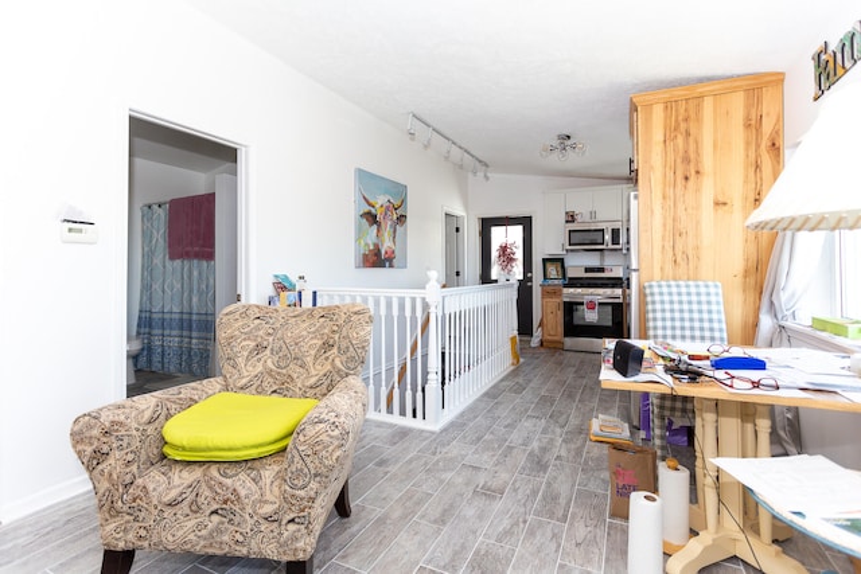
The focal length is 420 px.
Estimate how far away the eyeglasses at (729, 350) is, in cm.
185.0
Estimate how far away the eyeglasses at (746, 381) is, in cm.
135.2
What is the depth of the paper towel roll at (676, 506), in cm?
161.0
